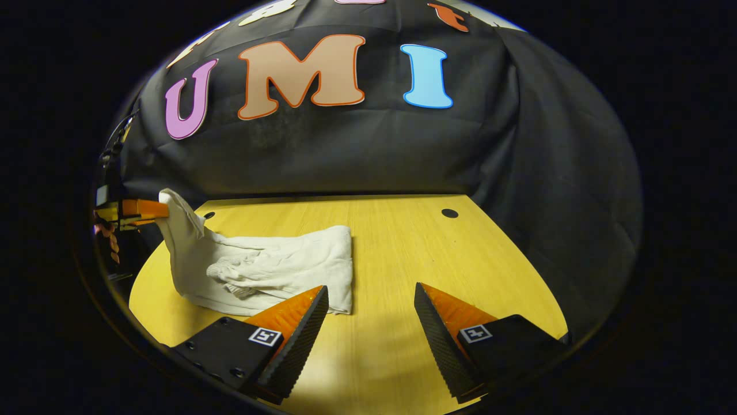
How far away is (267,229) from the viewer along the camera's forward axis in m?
0.458

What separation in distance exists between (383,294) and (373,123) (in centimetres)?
49.0

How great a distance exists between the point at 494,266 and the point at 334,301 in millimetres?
362

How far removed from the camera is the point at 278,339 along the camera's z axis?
62 millimetres

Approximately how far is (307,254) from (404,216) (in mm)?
324

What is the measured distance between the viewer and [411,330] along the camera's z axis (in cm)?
23.2

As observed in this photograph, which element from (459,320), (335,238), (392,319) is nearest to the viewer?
(459,320)

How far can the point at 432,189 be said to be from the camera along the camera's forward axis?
0.639 metres

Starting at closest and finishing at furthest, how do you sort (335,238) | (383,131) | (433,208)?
(335,238) < (383,131) < (433,208)

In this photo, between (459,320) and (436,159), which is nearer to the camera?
(459,320)

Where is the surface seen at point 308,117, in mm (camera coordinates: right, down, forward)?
(-165, -298, 431)

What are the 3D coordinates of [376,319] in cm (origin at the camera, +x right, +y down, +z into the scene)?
(1.3, 19.5, 25.2)

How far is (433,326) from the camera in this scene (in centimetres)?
8.9

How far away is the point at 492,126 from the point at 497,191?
32.7 cm

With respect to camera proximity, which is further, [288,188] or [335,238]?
[288,188]

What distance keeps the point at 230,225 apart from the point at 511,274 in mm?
781

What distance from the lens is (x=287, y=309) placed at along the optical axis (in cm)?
10.0

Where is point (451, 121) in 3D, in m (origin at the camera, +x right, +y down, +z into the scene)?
(0.267, -0.336, 0.488)

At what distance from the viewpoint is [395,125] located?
485 millimetres

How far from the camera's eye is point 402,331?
23.2 centimetres

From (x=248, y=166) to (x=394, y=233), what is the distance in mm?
496

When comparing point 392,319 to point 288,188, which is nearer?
point 392,319

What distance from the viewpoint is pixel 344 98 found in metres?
0.417
